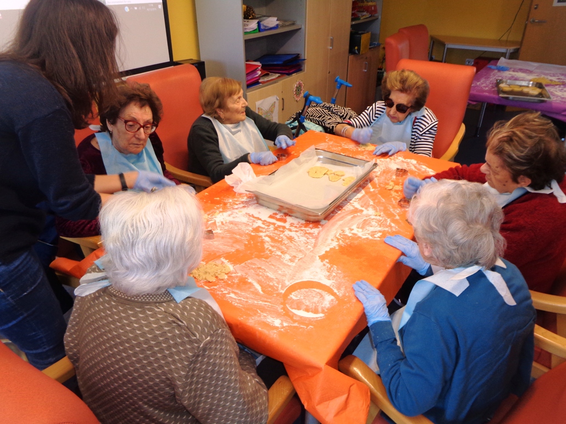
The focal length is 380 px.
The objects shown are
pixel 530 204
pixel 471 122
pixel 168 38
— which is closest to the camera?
pixel 530 204

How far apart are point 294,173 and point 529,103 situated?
7.02ft

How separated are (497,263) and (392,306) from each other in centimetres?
91

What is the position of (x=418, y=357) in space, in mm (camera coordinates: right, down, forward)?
(360, 386, 1003)

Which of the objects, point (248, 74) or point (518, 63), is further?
point (518, 63)

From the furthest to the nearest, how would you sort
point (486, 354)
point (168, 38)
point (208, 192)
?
1. point (168, 38)
2. point (208, 192)
3. point (486, 354)

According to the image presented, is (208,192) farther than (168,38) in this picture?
No

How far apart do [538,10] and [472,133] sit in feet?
6.68

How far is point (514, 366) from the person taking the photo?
1.11m

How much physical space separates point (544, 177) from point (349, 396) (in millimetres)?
1139

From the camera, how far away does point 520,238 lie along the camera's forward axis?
1455 mm

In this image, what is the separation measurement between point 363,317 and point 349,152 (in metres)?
1.27

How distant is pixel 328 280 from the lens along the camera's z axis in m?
1.25

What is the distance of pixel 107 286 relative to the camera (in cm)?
102

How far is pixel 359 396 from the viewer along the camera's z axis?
100 centimetres

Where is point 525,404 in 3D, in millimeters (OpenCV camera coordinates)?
(648, 515, 1011)

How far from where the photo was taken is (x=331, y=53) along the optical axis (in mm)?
4254

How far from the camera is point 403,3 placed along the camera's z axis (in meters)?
6.11

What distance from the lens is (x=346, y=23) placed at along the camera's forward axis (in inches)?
173

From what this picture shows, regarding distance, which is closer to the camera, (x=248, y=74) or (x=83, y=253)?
(x=83, y=253)

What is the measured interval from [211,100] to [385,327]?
164 centimetres

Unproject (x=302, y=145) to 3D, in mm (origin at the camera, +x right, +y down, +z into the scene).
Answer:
(121, -408, 2320)

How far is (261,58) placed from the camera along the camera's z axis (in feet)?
12.3
